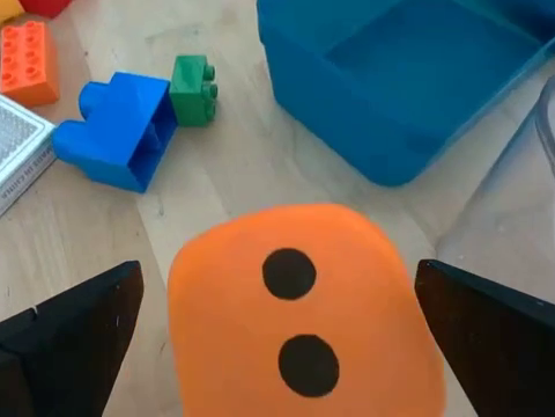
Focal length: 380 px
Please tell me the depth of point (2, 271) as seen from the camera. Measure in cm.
Around 19.8 centimeters.
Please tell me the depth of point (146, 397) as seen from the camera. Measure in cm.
Around 17.3 centimeters.
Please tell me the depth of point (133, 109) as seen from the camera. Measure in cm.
Around 21.0 centimeters.
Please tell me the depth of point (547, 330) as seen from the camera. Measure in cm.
Around 6.9 centimeters.
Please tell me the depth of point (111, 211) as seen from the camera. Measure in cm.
Around 21.6 centimeters.
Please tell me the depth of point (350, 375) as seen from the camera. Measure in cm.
Around 10.4 centimeters.
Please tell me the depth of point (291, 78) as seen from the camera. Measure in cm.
Around 21.4 centimeters.
